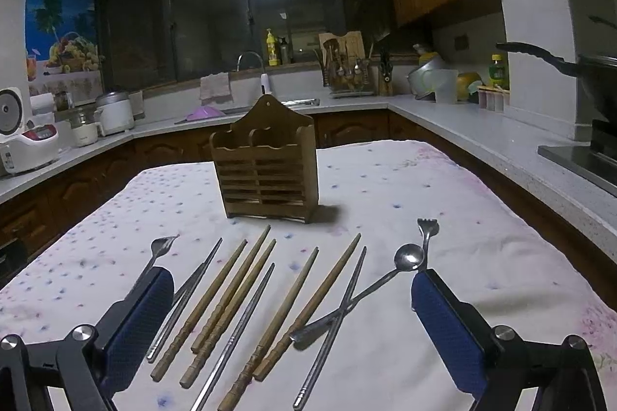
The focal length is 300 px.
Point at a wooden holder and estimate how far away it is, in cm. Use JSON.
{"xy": [264, 159], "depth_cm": 42.7}
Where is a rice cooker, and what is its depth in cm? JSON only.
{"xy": [114, 110], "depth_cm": 169.3}
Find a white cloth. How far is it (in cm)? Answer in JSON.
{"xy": [386, 407], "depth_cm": 15.8}
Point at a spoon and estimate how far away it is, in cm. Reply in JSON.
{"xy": [410, 255], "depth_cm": 30.5}
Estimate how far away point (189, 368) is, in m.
0.20
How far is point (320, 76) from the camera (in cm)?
188.7
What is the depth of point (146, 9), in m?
1.98
